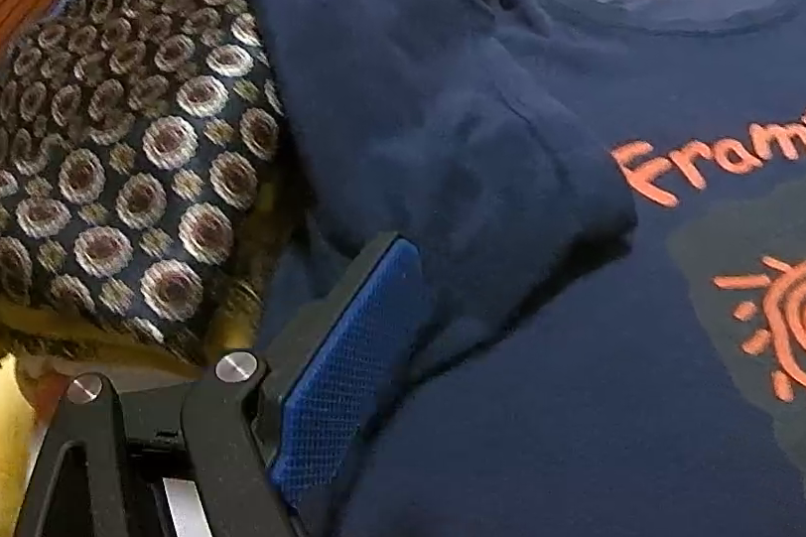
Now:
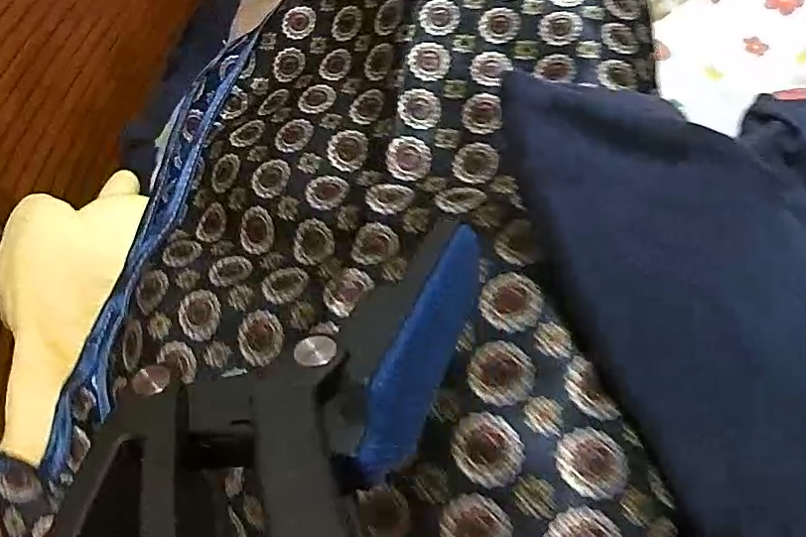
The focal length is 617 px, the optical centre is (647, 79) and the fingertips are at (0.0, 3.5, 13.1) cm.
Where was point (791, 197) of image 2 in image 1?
[502, 30]
